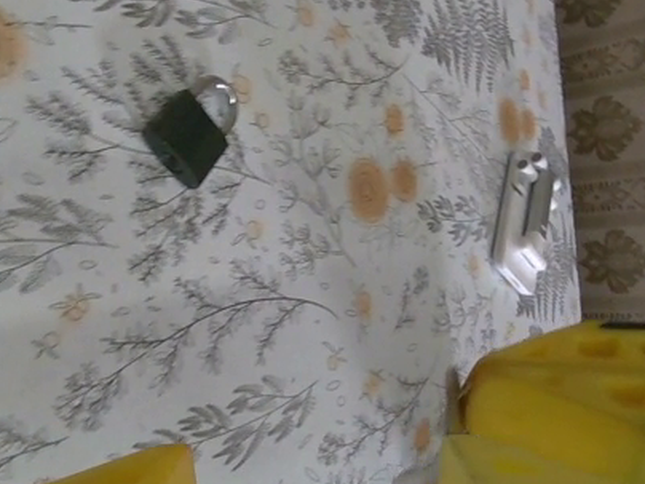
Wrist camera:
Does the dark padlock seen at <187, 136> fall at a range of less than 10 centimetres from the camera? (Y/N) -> N
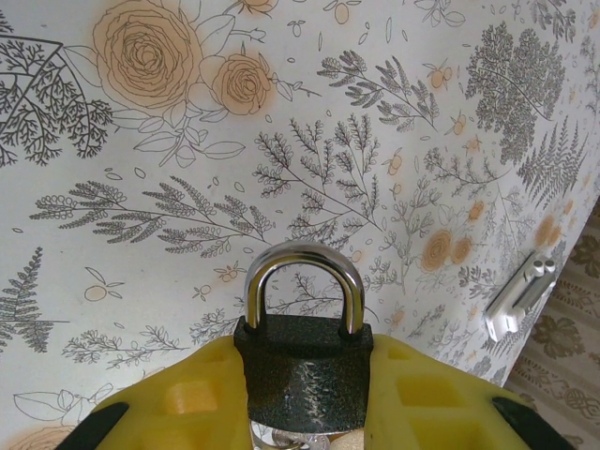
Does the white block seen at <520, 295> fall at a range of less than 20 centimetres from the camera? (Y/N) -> N
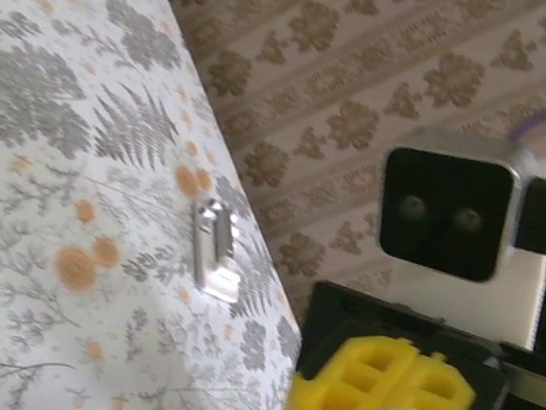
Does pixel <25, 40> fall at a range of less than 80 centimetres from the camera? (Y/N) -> Y
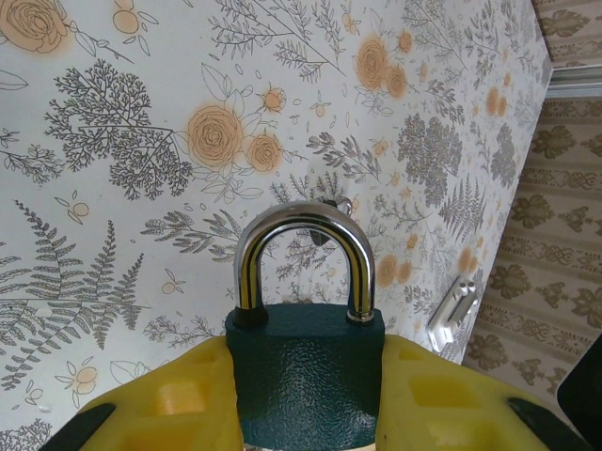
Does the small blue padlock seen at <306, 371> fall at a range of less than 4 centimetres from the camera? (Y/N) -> N
